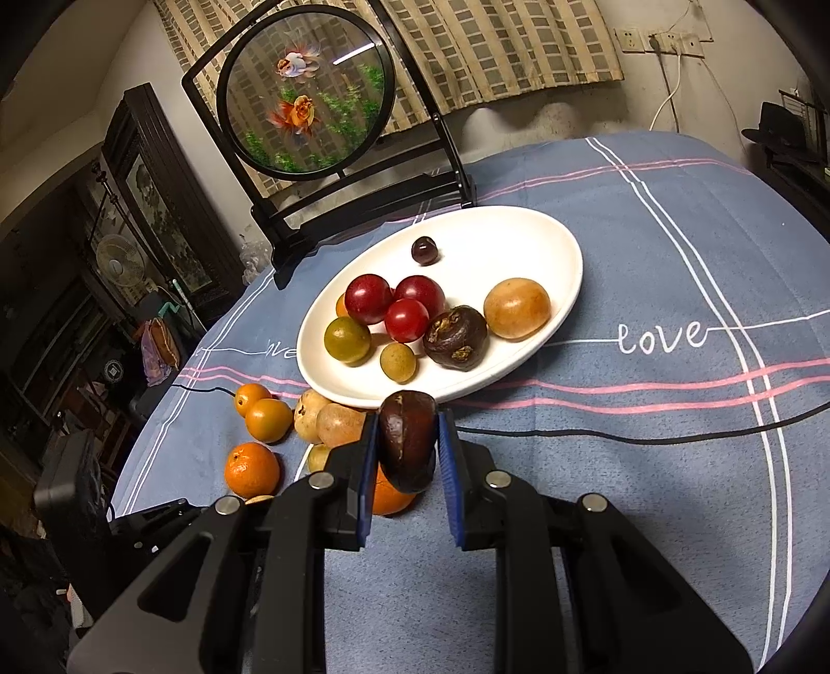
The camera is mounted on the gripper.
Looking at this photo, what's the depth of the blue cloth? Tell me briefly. Looks like 0.125m.
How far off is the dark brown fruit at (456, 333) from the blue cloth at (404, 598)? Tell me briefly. 0.162m
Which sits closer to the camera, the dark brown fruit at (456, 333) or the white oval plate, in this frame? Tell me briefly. The dark brown fruit is nearer the lens.
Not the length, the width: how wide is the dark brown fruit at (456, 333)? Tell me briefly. Looks like 0.043m.
